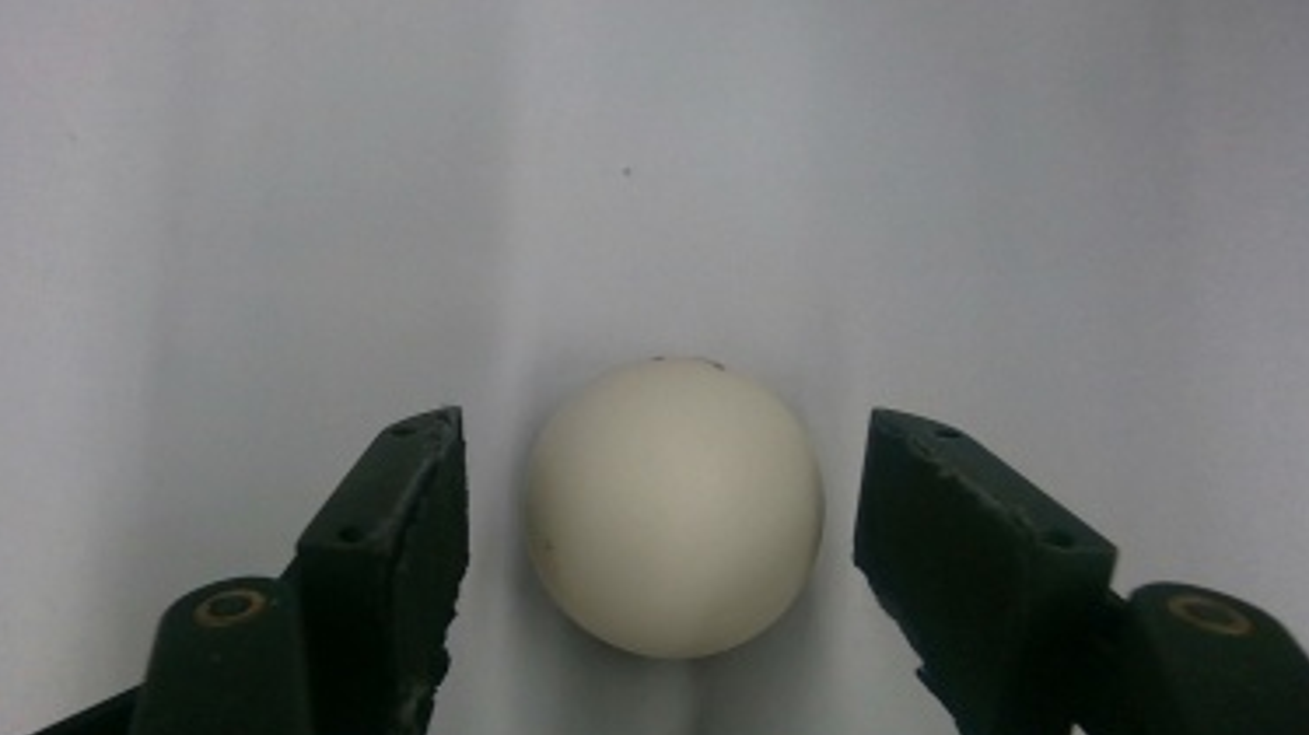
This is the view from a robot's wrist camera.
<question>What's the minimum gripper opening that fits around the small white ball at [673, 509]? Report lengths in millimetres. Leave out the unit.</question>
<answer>37</answer>
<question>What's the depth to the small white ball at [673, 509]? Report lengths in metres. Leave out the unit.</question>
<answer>0.09</answer>
